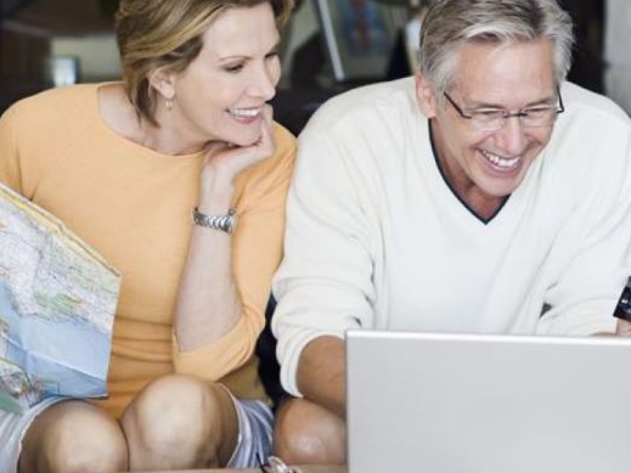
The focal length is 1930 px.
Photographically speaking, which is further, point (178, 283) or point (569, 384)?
point (178, 283)

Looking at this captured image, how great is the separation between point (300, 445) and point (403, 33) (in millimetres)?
1795

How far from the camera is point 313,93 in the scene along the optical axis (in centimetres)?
369

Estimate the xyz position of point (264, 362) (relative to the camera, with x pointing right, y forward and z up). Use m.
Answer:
(-0.09, 3.30, -0.22)

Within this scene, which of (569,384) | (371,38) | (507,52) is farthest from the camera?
(371,38)

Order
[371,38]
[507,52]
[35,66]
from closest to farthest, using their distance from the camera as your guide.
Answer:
[507,52] < [371,38] < [35,66]

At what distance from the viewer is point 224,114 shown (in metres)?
2.68

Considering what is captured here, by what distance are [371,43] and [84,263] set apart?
2.11 meters

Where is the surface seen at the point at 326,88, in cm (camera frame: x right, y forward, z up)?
(2, 400, 31)

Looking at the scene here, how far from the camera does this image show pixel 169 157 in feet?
9.19

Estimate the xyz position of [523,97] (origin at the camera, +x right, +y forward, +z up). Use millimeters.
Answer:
(267, 2483, 178)

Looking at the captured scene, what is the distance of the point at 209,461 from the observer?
2.61 m

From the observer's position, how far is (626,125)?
276 centimetres

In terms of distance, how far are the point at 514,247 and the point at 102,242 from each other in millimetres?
597

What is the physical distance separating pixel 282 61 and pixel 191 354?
1826 millimetres

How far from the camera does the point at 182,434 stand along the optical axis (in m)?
2.56

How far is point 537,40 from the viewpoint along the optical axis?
8.14ft

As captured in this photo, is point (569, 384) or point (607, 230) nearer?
point (569, 384)

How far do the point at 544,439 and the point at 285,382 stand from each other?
1.92 feet

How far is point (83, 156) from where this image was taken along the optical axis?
2.80 meters

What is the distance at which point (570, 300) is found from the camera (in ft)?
8.79

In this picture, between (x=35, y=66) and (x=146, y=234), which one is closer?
(x=146, y=234)

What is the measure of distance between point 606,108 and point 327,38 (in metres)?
1.78
